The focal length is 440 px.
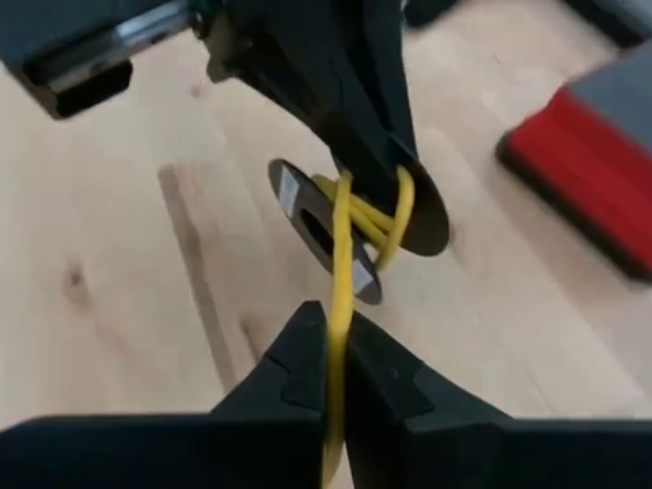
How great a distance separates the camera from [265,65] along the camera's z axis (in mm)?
157

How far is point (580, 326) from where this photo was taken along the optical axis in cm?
22.5

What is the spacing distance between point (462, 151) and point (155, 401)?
222mm

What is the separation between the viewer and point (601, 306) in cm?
23.3

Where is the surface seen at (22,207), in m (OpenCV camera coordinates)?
(-0.159, -0.020, 0.216)

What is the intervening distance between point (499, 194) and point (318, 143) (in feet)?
0.360

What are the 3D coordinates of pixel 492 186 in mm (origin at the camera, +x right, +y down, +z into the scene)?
(97, -34, 267)

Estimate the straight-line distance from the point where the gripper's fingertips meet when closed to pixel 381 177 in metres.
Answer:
0.069

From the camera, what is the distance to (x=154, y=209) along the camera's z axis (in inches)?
8.90

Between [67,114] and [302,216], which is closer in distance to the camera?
[67,114]

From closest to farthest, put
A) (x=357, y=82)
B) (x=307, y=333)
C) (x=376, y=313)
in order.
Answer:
(x=307, y=333) < (x=357, y=82) < (x=376, y=313)

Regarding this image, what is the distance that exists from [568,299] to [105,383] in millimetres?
224

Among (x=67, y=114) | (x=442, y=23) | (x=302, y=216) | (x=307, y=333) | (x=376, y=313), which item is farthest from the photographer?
(x=442, y=23)

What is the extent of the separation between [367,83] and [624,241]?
171mm

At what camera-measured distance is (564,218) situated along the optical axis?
10.17 inches

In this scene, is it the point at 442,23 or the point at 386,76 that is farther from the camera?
the point at 442,23

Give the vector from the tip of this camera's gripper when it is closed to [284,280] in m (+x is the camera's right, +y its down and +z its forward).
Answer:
(-0.022, -0.001, 0.106)

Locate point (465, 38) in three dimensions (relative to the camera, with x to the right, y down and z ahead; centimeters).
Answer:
(10.5, -15.7, 34.5)

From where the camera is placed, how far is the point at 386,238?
6.43 inches

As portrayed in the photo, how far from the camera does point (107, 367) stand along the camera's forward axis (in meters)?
0.181

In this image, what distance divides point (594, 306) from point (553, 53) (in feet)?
0.705

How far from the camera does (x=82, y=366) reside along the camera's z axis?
0.590 feet

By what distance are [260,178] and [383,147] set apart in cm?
10.7

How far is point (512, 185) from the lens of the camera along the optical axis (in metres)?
0.269

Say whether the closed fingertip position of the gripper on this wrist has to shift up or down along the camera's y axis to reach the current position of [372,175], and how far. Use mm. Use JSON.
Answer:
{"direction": "up", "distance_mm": 44}

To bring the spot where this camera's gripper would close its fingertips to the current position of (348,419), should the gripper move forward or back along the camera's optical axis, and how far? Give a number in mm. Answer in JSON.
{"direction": "back", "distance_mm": 23}
